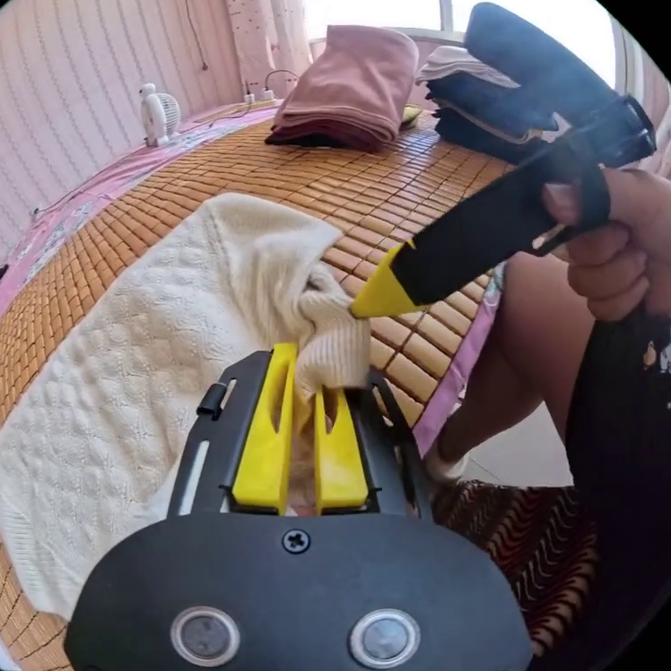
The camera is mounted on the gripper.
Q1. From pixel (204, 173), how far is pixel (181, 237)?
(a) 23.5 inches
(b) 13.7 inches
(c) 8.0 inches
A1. (b)

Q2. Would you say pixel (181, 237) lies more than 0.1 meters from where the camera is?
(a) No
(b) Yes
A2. (b)

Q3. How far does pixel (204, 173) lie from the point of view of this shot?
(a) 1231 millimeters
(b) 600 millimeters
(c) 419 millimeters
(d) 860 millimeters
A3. (c)

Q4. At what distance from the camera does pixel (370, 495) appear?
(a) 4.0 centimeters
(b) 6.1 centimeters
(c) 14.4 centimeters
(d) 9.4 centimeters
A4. (b)

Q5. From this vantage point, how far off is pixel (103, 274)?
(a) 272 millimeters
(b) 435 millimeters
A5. (a)

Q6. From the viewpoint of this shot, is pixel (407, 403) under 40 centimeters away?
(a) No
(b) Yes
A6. (b)

